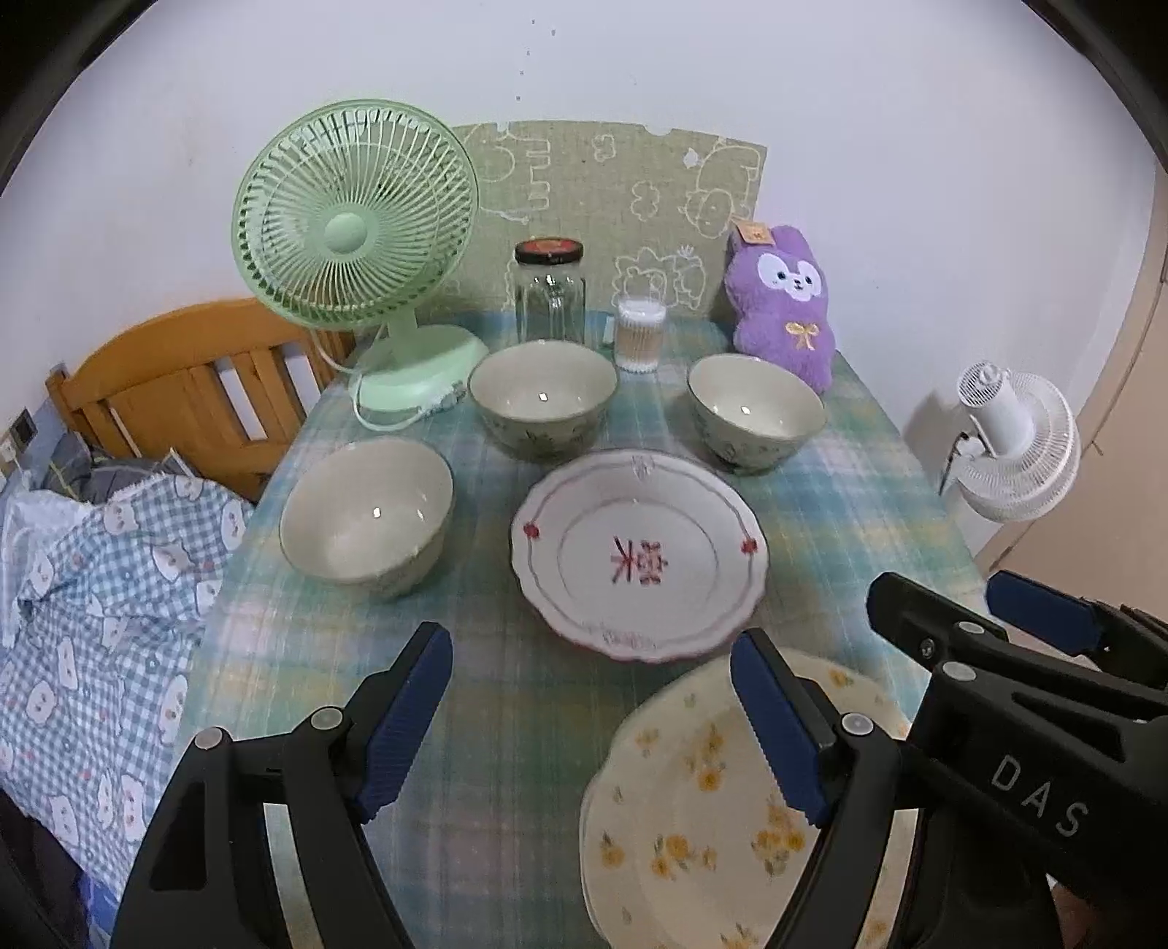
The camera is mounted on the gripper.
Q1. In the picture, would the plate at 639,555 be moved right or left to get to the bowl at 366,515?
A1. left

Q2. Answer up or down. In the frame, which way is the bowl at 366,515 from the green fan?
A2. down

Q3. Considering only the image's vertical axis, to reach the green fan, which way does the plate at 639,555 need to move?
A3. up

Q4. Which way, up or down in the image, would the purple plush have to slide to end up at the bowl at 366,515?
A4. down

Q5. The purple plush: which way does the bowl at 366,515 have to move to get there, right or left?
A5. right

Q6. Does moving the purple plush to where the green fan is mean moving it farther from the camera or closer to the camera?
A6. closer

